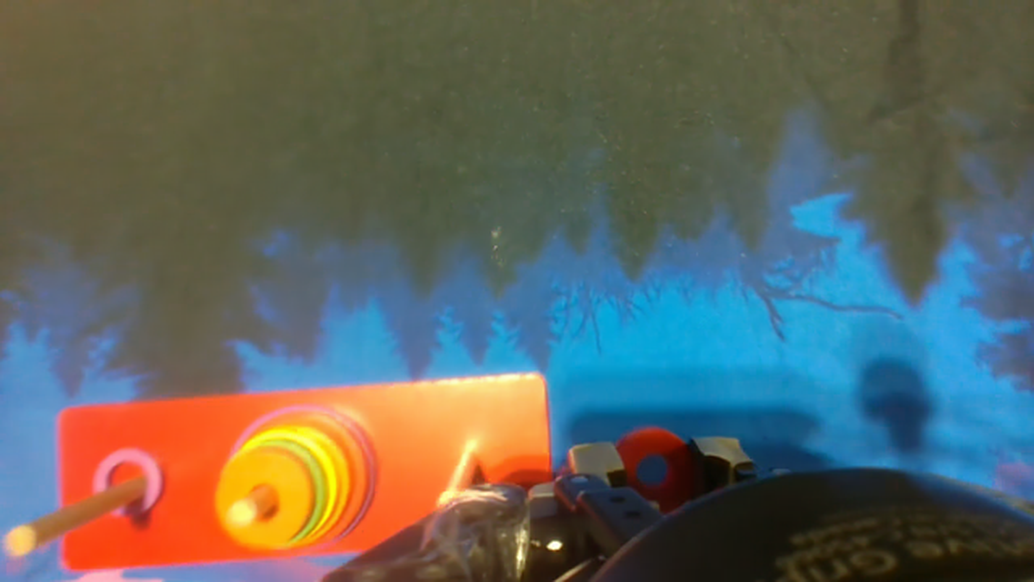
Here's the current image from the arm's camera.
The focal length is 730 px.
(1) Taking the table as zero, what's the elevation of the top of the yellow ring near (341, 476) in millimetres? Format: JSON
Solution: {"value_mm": 40}
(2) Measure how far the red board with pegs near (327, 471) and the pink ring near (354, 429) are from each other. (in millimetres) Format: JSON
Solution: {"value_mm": 29}
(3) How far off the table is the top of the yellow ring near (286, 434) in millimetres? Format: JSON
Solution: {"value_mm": 39}
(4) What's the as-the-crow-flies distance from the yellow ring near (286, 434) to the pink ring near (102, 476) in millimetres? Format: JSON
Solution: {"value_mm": 79}
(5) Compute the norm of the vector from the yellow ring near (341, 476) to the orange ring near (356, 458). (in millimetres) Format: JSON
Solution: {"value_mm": 10}
